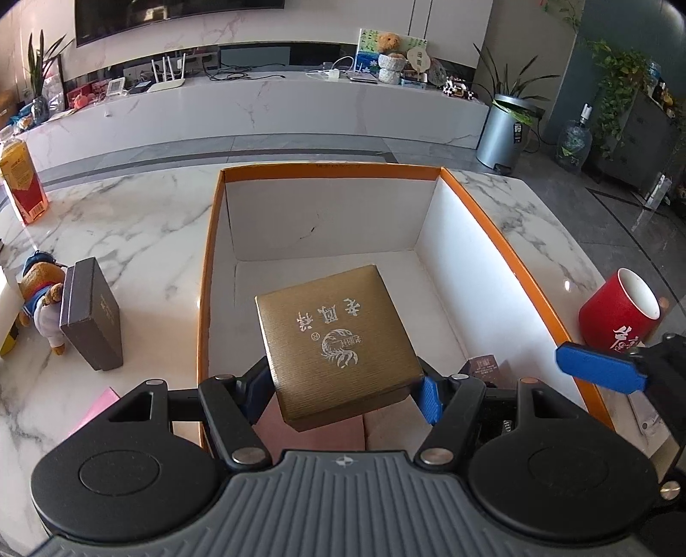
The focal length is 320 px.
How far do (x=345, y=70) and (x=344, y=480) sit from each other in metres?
1.835

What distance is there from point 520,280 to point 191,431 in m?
0.265

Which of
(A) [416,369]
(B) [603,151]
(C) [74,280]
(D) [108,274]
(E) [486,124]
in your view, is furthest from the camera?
(B) [603,151]

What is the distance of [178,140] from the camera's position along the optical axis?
137.6 cm

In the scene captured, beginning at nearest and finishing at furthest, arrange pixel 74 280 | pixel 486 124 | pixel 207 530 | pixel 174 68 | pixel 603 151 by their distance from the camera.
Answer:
pixel 207 530, pixel 74 280, pixel 174 68, pixel 486 124, pixel 603 151

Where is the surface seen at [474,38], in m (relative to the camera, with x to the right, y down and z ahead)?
(0.766, -1.458, 1.337)

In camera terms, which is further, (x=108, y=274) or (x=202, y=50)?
(x=202, y=50)

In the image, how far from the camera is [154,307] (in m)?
0.276

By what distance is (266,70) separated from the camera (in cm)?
141.2

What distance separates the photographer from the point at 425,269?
0.346 metres

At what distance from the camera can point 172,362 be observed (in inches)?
9.54

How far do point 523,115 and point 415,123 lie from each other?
59.7 cm

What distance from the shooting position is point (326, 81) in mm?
1311

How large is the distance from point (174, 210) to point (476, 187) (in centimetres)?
48.3

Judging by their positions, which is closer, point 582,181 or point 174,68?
point 174,68

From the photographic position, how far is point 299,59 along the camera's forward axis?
1429 mm

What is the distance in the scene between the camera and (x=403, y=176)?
0.286m

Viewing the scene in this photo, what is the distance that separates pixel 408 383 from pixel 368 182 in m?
0.218

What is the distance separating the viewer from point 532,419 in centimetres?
6.6

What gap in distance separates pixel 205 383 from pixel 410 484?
6.9 cm

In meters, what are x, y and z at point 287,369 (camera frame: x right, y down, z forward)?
(-0.021, 0.030, 0.113)

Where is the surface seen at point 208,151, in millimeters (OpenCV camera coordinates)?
(-632, -634, 1311)

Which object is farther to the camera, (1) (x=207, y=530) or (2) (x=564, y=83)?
(2) (x=564, y=83)
